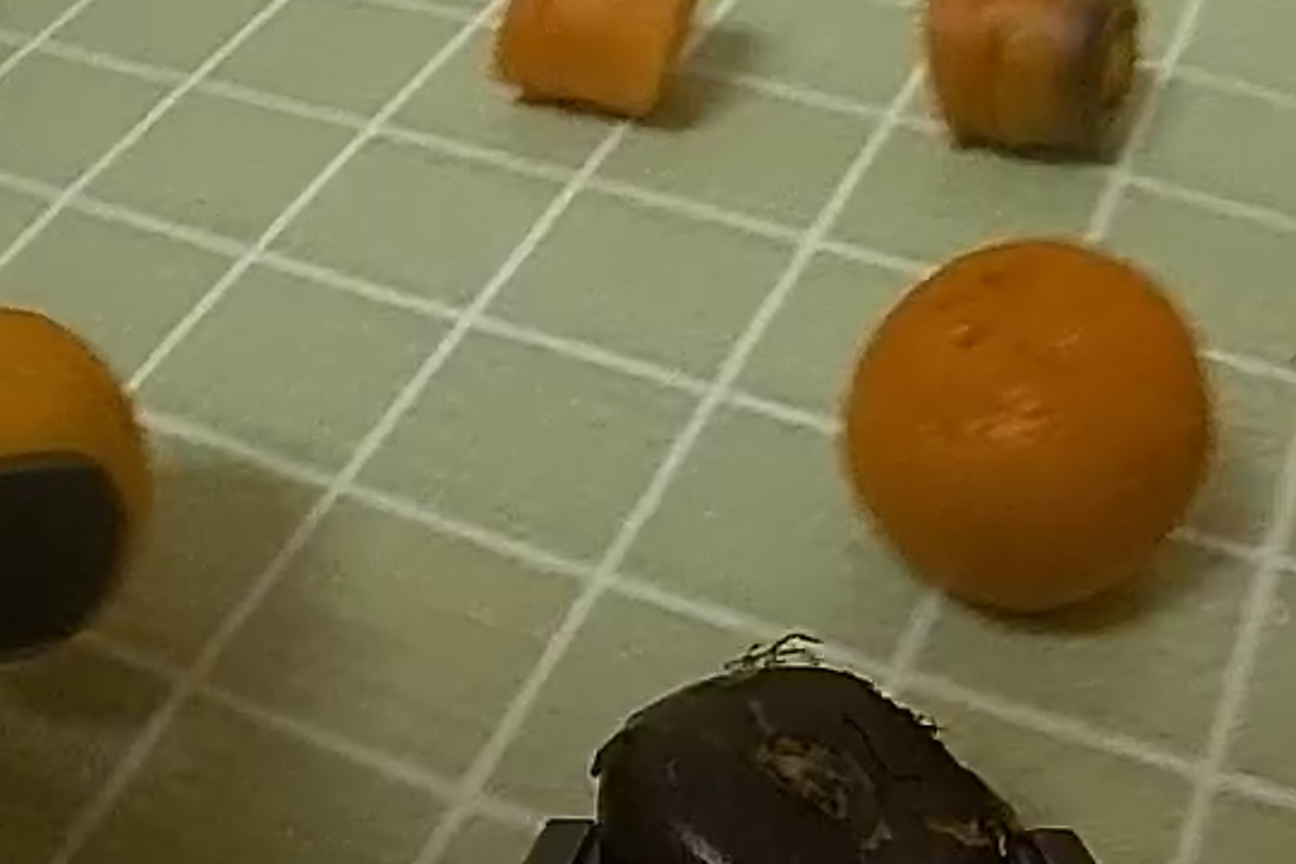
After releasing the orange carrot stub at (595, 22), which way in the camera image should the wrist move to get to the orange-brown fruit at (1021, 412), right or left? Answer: right
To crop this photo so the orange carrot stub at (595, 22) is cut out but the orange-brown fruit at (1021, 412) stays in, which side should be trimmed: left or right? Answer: left
